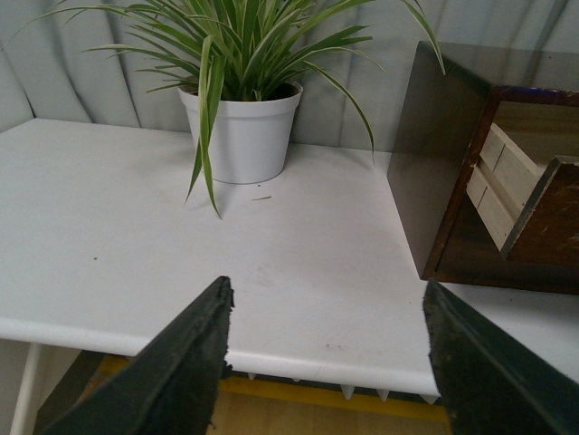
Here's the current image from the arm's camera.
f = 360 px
The gripper tips — how far from the drawer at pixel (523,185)? A rough figure will do.
9 inches away.
